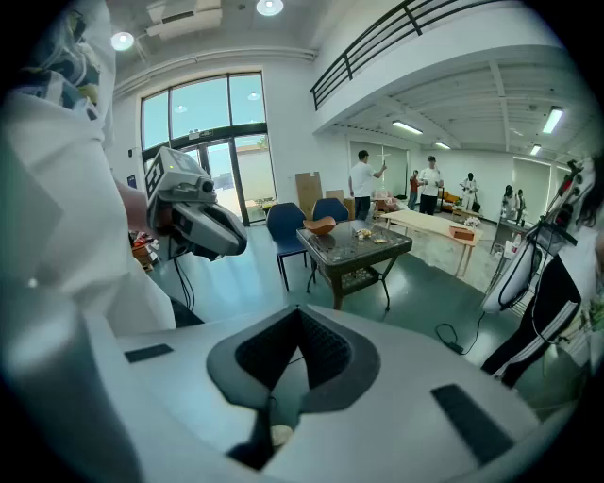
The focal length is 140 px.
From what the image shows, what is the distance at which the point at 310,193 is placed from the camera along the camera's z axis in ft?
12.402

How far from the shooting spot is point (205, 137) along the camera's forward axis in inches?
110.85

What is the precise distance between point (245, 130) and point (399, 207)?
17.379ft

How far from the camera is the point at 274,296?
1446mm

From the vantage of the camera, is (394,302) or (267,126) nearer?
(394,302)

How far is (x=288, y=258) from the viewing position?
219.3cm

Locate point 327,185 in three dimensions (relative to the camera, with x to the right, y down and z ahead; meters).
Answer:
(0.783, -1.608, 4.046)

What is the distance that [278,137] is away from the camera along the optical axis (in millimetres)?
3267

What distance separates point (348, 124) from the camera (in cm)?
339.2

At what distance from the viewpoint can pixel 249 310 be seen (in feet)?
4.236

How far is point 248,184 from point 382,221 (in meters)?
4.106

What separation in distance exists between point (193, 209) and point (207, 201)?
4.1 cm

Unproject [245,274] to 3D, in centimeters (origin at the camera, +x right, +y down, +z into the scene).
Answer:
(-77.7, 48.4, 188.9)

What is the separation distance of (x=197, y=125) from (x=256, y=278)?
164.05 inches

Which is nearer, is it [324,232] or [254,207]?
[324,232]

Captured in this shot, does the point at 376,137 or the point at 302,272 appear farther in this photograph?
the point at 376,137

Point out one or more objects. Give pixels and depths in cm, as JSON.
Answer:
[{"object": "table", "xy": [362, 247], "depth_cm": 78.0}]

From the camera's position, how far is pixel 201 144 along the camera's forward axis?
9.443ft
